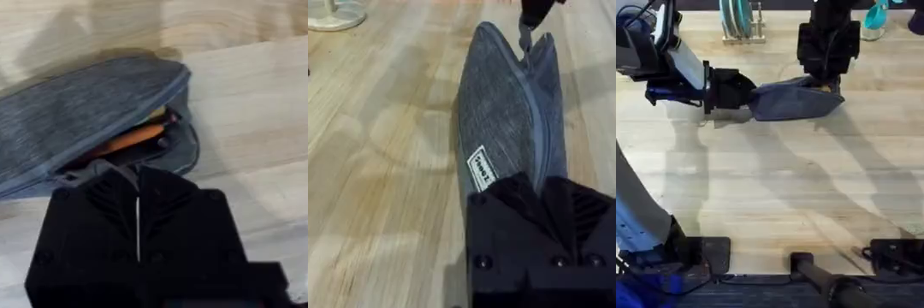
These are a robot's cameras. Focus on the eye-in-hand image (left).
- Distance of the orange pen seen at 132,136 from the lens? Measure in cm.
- 25.5 centimeters.
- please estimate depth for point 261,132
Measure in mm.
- 335 millimeters.
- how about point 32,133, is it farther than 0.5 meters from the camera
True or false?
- False.
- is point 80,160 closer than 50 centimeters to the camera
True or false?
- True.
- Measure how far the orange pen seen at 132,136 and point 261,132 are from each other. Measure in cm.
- 15.3 centimeters.
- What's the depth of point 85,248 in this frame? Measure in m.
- 0.113 meters.
